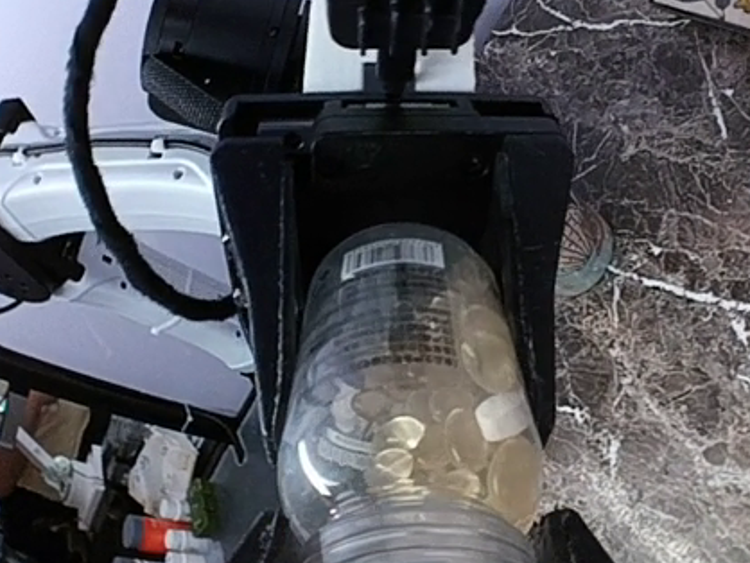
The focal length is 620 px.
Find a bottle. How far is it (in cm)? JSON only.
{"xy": [409, 461], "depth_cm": 9.1}
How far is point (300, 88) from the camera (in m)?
0.233
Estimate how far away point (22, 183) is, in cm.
30.6
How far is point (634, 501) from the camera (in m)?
0.372
